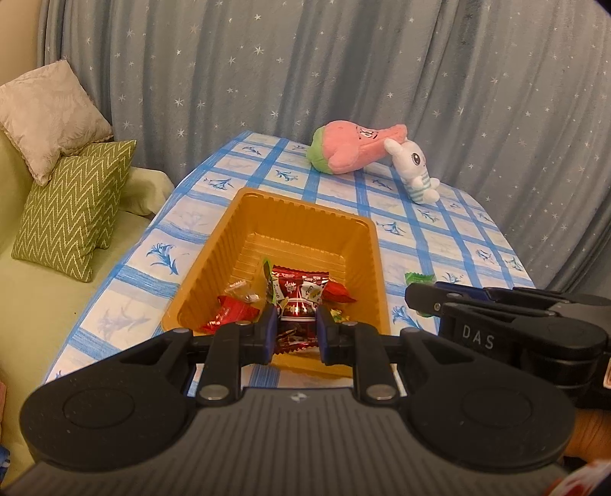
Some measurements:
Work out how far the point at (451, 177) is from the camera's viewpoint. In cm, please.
90cm
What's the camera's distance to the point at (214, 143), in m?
0.94m
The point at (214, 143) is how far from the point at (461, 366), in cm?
101cm
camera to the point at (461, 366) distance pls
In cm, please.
6cm
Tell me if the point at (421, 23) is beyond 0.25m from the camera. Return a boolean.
true
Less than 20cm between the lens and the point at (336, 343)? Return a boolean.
true
